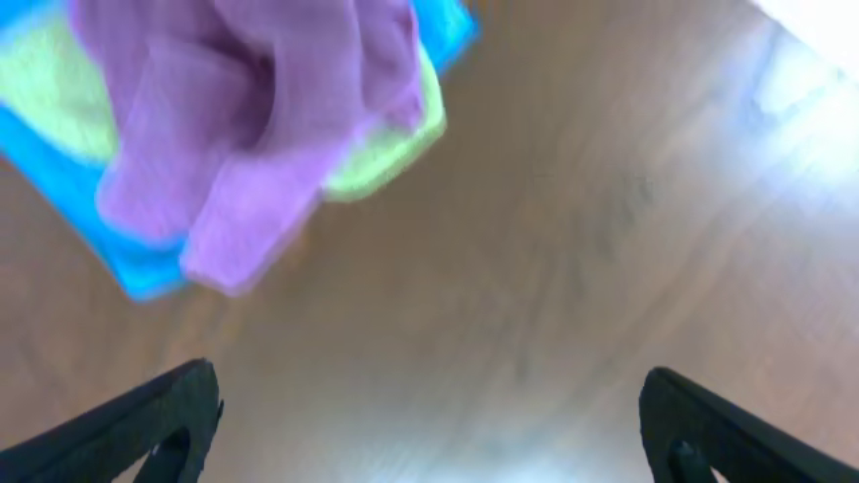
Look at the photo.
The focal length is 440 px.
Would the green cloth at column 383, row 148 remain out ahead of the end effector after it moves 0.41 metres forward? no
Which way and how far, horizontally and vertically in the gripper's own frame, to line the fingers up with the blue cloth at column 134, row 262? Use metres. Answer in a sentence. To line the gripper up with the blue cloth at column 134, row 262 in its own frame, it should move 0.195 metres left and 0.062 metres down.
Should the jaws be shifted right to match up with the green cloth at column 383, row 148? no
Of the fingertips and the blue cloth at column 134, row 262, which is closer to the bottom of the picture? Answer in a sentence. The fingertips are closer to the bottom edge than the blue cloth at column 134, row 262.
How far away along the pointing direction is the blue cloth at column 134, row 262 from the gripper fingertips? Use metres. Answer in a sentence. Along where the gripper points, the separation between its tips and the blue cloth at column 134, row 262 is 0.182 metres.
